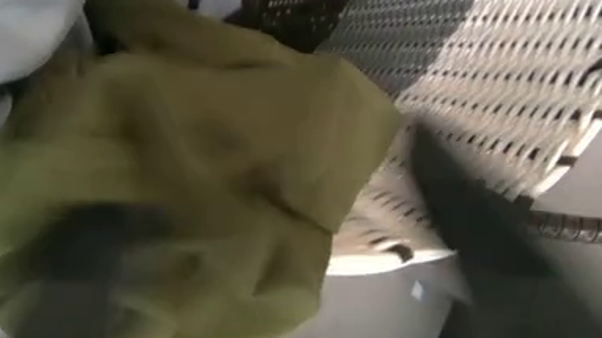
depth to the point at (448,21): 17.4 in.
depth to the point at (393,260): 9.1 in.
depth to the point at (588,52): 13.4 in.
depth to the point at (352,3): 21.5 in.
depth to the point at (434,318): 43.1 in.
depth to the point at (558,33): 14.4 in.
